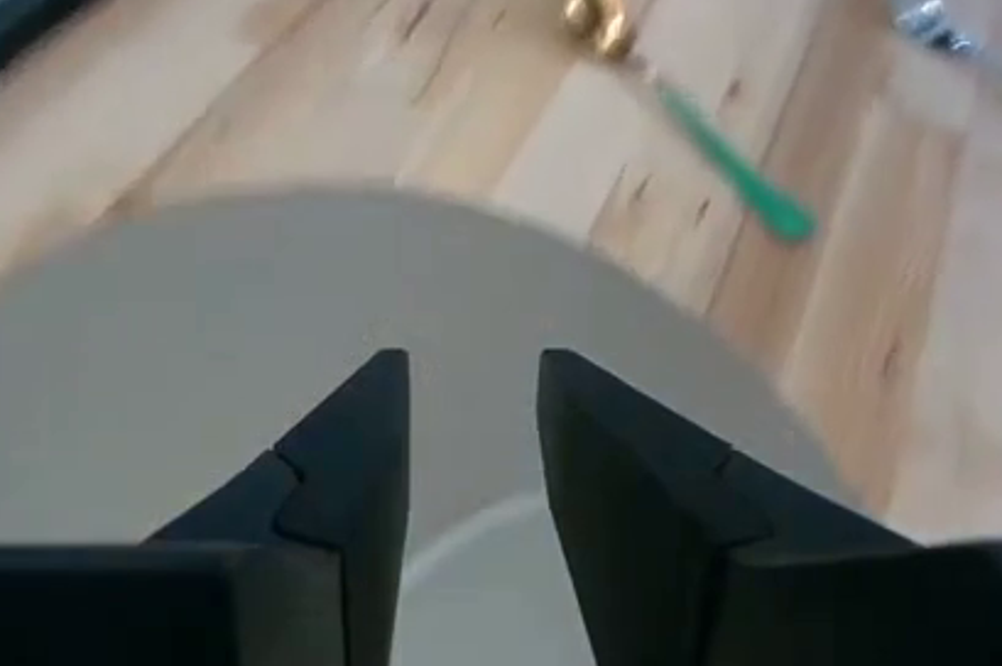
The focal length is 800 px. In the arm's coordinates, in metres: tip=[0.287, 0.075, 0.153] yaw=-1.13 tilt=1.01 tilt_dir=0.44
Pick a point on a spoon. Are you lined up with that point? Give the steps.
Spoon: at (601, 28)
Spot straight below the gripper: (449, 649)
Error right in the picture ≈ 0.085 m
Error up in the picture ≈ 0.282 m
Picture right, in the arm's axes = (cos(yaw), sin(yaw)) = (cos(-1.13), sin(-1.13)) = (0.427, -0.904)
Picture up, in the arm's axes = (-sin(yaw), cos(yaw)) = (0.904, 0.427)
Move = error right × picture right + error up × picture up = 0.085 × (0.427, -0.904) + 0.282 × (0.904, 0.427) = (0.291, 0.044) m
New position = tip + move = (0.287, 0.075) + (0.291, 0.044) = (0.578, 0.119) m
Distance to move = √(0.291² + 0.044²) = 0.294 m
Lined up (within 0.02 m)? 0.294 ≥ 0.02, so no
